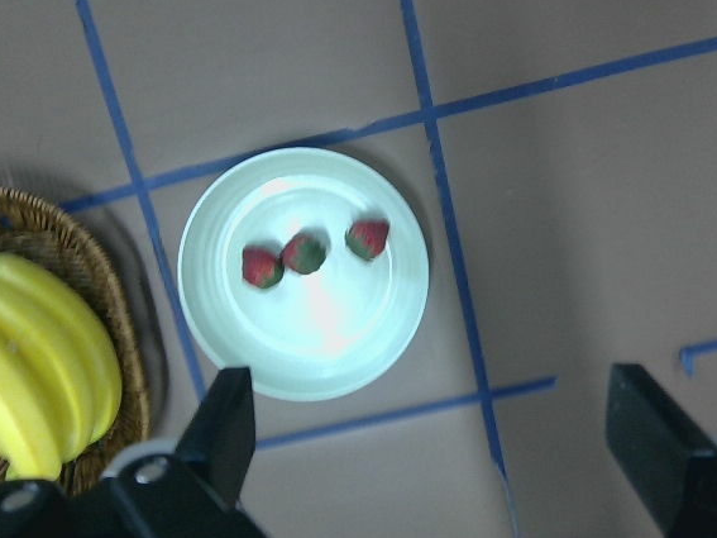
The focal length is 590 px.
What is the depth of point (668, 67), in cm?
44.7
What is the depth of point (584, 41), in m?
0.444
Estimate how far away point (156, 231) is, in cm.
48.3
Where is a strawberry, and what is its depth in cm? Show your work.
Position in the image: (367, 234)
Opposite edges: (345, 239), (386, 239)
Apparent size = 386 − 345 = 41 px
True size ≈ 3.1 cm
Distance = focal length × true size ÷ apparent size = 590 × 3.1 ÷ 41 = 44.6 cm
